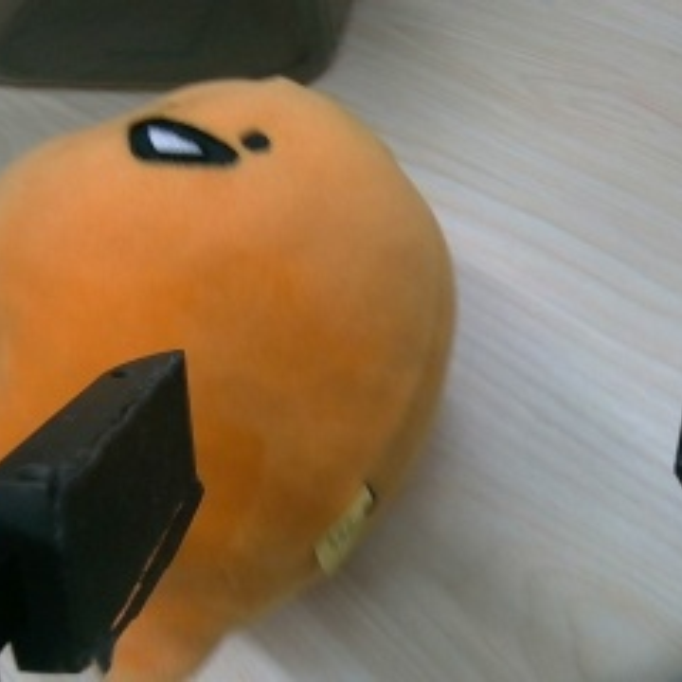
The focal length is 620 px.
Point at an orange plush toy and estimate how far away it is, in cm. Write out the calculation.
Location: (208, 228)
Edge pixels: (12, 168), (359, 528)
Size in pixels = sqrt((359 - 12)^2 + (528 - 168)^2) = 500 px
Actual size: about 10.4 cm
Depth = focal length * actual size / size in pixels = 620 * 10.4 / 500 = 12.9 cm
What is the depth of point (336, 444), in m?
0.134
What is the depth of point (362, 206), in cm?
13.7
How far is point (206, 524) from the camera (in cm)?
10.8
